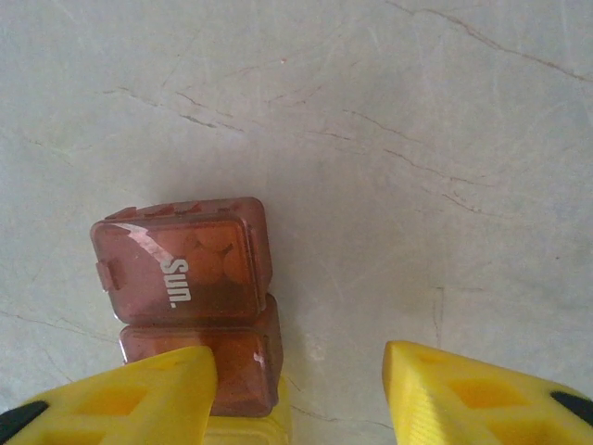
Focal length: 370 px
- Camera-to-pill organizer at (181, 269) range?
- About 3.3 inches
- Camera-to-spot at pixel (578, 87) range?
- About 3.3 inches
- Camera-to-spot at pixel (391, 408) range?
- About 3.4 inches
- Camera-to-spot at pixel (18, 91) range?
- About 4.0 inches
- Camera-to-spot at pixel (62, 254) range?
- About 4.6 inches
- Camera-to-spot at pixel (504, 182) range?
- About 3.6 inches
